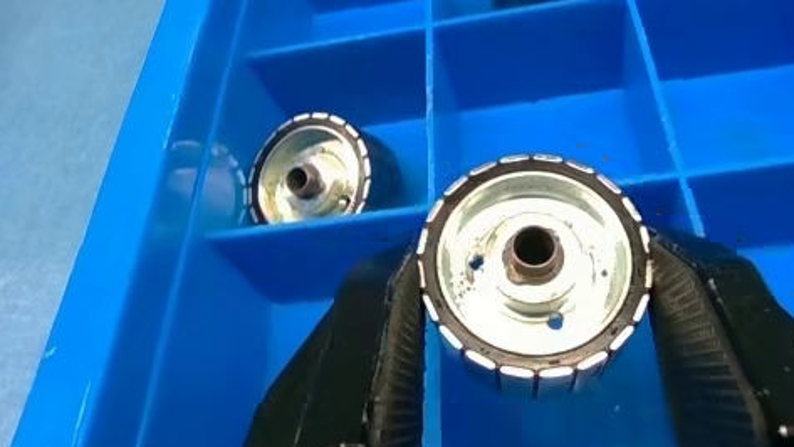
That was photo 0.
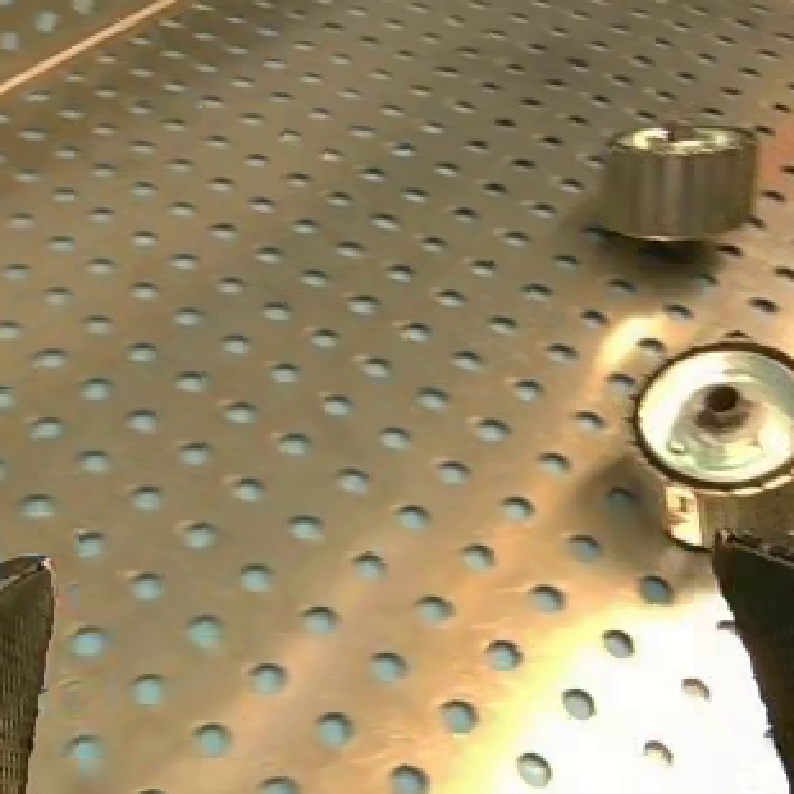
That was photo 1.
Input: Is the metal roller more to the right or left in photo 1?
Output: right
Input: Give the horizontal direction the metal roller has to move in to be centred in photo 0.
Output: left
